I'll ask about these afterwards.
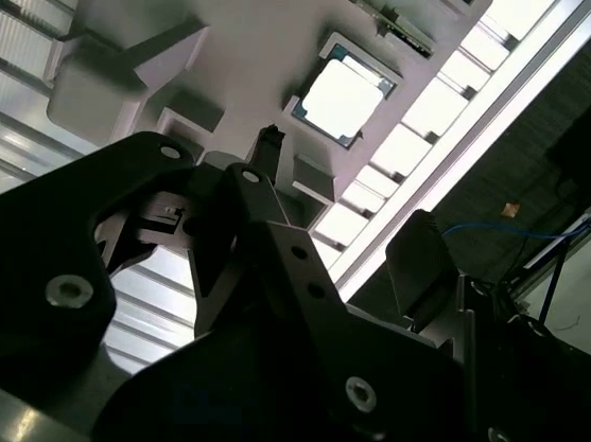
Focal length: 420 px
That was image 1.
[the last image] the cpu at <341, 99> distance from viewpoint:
10.8 inches
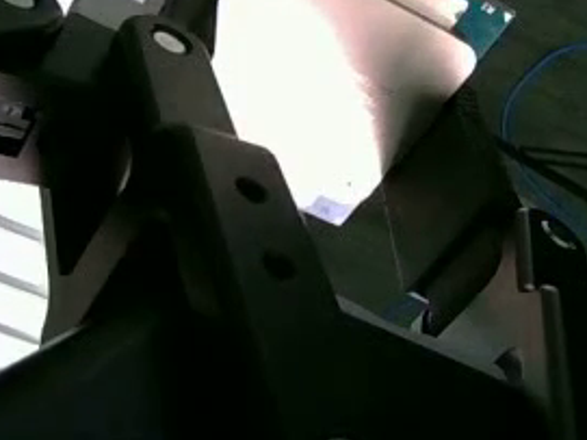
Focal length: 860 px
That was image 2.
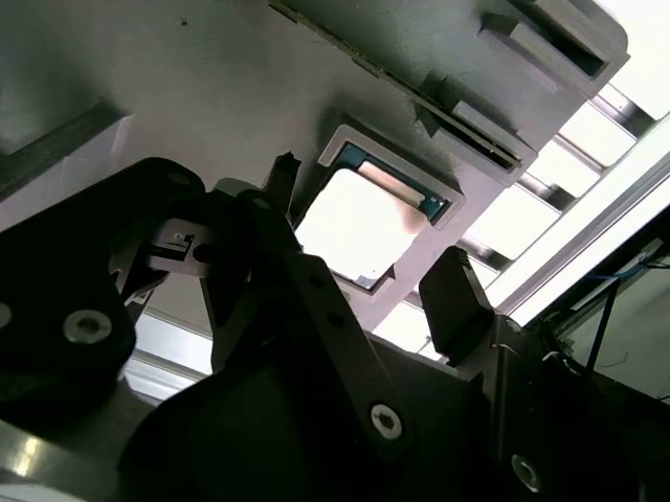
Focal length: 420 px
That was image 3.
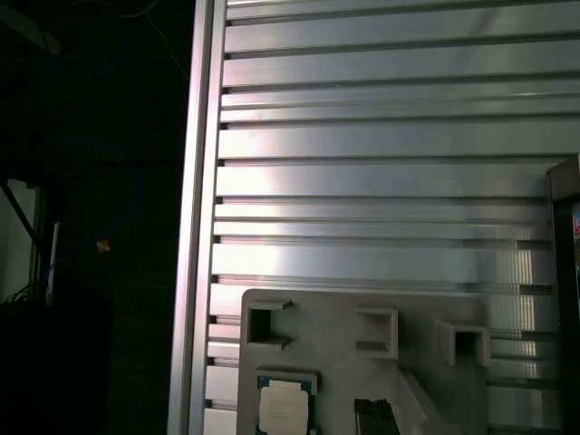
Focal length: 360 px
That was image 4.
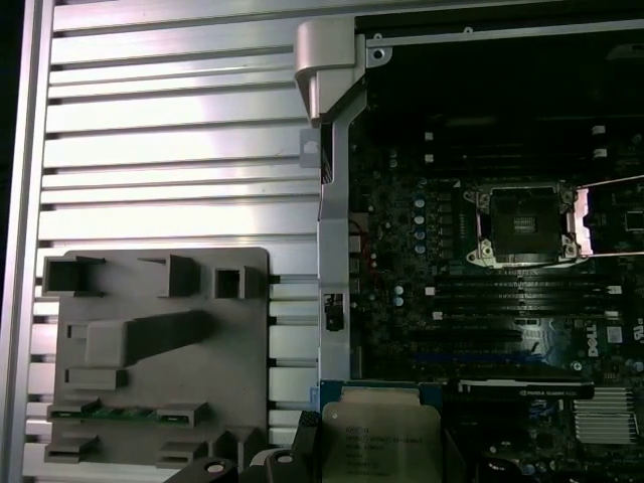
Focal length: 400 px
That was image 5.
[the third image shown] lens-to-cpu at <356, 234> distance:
6.6 inches
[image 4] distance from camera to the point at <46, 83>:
55.9 inches
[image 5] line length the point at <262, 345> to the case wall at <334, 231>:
8.0 inches
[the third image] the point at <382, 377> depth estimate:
2.9 inches
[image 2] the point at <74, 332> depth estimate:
3.0 inches
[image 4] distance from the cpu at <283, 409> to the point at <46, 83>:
64.5 inches
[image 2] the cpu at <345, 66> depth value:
5.8 inches
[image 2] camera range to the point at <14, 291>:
19.2 inches
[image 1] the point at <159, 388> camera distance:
2.3 inches
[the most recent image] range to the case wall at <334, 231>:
8.4 inches
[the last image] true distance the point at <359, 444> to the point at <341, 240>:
4.2 inches
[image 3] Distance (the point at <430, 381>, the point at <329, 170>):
3.6 inches
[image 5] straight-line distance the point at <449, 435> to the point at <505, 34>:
8.1 inches
